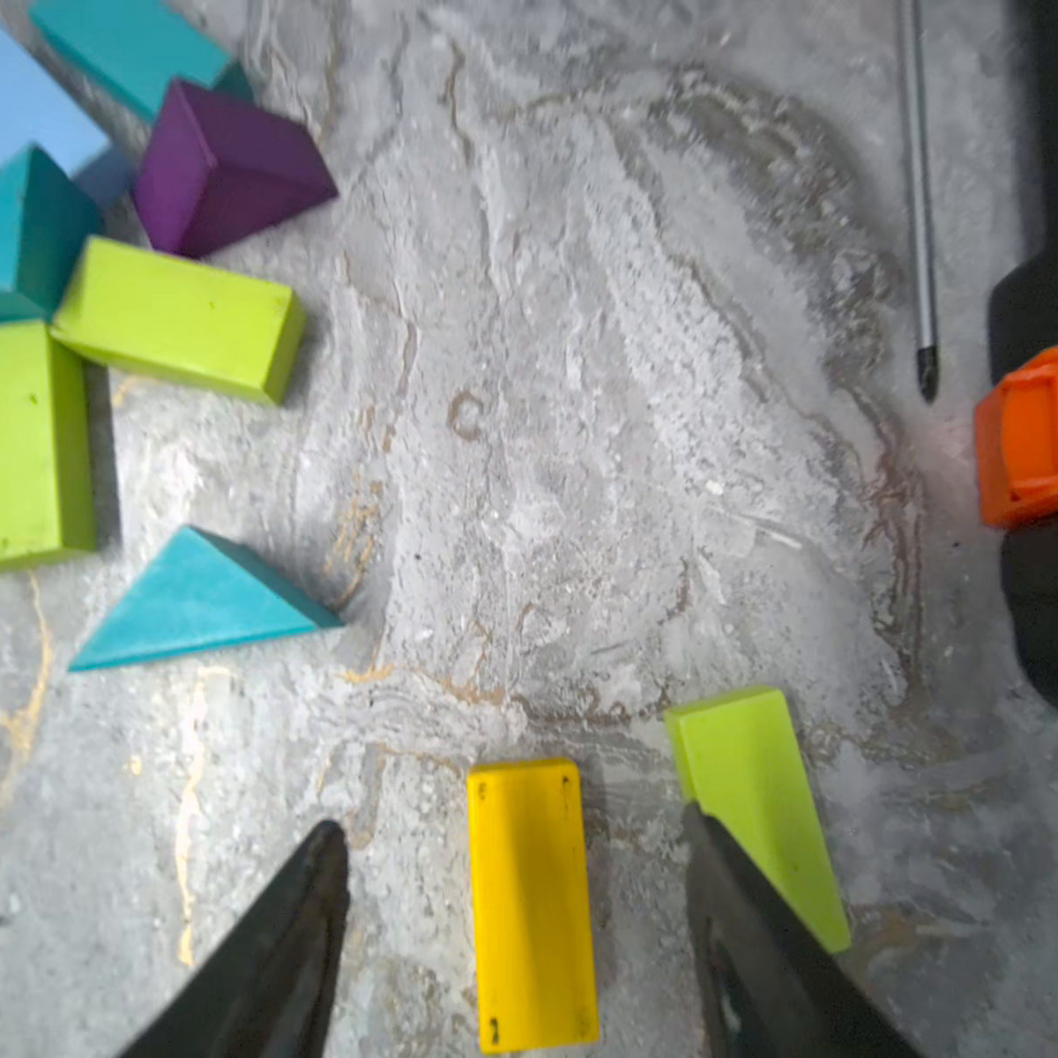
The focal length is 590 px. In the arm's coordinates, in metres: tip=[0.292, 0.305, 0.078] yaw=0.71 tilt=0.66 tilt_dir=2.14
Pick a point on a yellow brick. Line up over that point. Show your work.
Yellow brick: at (532, 904)
Where the gripper would land: (500, 775)
Gap right in the image ≈ 0.008 m
Gap up in the image ≈ -0.028 m
Image right, in the arm's axes = (cos(yaw), sin(yaw)) = (cos(0.71), sin(0.71)) = (0.758, 0.652)
Image up, in the arm's axes = (-sin(yaw), cos(yaw)) = (-0.652, 0.758)
Move = gap right × image right + gap up × image up = 0.008 × (0.758, 0.652) + (-0.028) × (-0.652, 0.758) = (0.024, -0.016) m
Target = tip + move = (0.292, 0.305) + (0.024, -0.016) = (0.316, 0.289) m
Distance to move = √(0.024² + (-0.016)²) = 0.029 m
Already lined up (within 0.02 m)? 0.029 ≥ 0.02, so no
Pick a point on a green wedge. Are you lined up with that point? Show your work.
Green wedge: at (753, 795)
Where the gripper would land: (500, 775)
Gap right in the image ≈ 0.064 m
Gap up in the image ≈ -0.005 m
Image right, in the arm's axes = (cos(yaw), sin(yaw)) = (cos(0.71), sin(0.71)) = (0.758, 0.652)
Image up, in the arm's axes = (-sin(yaw), cos(yaw)) = (-0.652, 0.758)
Move = gap right × image right + gap up × image up = 0.064 × (0.758, 0.652) + (-0.005) × (-0.652, 0.758) = (0.052, 0.038) m
Target = tip + move = (0.292, 0.305) + (0.052, 0.038) = (0.344, 0.343) m
Distance to move = √(0.052² + 0.038²) = 0.064 m
Lined up (within 0.02 m)? 0.064 ≥ 0.02, so no
